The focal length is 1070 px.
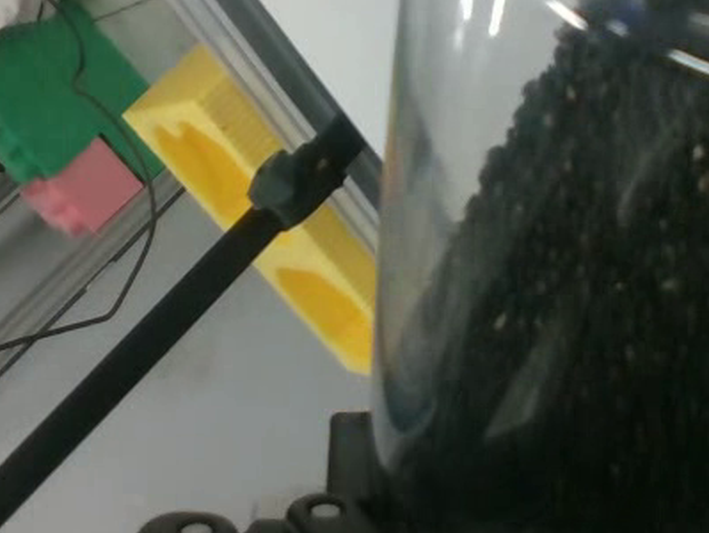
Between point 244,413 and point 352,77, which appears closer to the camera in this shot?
point 352,77

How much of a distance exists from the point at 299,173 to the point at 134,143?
1.806 m

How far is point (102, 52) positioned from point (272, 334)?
1.016 m

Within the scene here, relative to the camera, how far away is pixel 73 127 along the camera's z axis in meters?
2.219

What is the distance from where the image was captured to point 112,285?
2.195 meters

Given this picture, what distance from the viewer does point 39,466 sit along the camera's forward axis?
1.703 feet

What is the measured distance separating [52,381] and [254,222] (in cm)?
148.7

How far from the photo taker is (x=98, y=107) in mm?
2239

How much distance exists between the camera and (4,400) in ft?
6.694

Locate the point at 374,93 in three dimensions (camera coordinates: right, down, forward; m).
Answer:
(0.009, -0.082, 0.510)

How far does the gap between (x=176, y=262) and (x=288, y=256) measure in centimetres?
125.3

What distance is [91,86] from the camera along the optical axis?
225.5 centimetres

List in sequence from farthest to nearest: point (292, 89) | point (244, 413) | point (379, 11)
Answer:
point (244, 413) → point (292, 89) → point (379, 11)

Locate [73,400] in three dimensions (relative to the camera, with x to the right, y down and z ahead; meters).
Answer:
(-0.139, 0.066, 0.532)

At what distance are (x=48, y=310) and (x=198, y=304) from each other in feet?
5.766

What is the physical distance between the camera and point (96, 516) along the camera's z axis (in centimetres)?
145.1

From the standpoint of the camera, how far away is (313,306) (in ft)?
2.966

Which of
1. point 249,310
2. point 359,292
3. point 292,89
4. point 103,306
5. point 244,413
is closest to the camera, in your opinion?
point 292,89

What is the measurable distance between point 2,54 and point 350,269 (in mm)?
1570

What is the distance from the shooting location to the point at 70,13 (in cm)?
222.9

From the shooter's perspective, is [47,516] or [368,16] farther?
[47,516]

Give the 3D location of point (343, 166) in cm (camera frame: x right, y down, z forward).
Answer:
(-0.6, -5.7, 60.6)

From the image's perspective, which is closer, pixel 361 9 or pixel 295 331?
pixel 361 9
